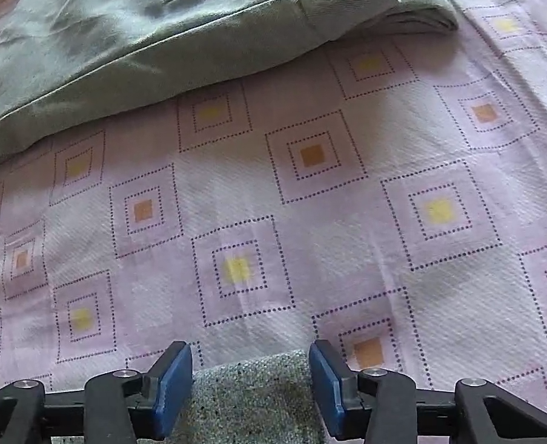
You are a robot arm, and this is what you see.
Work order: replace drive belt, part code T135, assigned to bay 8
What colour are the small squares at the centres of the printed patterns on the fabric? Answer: The small centre squares are yellow or orange-brown.
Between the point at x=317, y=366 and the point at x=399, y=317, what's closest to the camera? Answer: The point at x=317, y=366
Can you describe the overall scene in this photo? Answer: A pale, patterned cloth is spread across most of the view, printed with nested dotted squares. A plain grey-green fabric lies folded across the top, and another greyish piece of fabric is at the bottom. Dark gripper parts reach in along the lower edge.
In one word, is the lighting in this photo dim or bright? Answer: Dim
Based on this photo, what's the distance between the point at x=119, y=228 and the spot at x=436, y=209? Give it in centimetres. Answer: 14.2 centimetres
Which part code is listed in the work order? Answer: The part code listed is T135.
